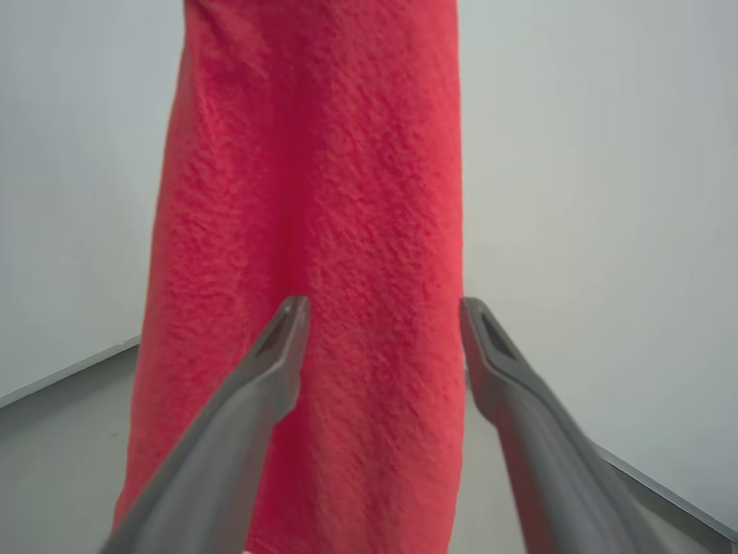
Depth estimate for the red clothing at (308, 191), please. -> 127 millimeters
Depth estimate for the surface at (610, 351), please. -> 550 millimeters
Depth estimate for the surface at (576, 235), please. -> 521 millimeters
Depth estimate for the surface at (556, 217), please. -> 530 millimeters
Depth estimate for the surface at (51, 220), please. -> 432 millimeters
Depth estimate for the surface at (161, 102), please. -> 468 millimeters
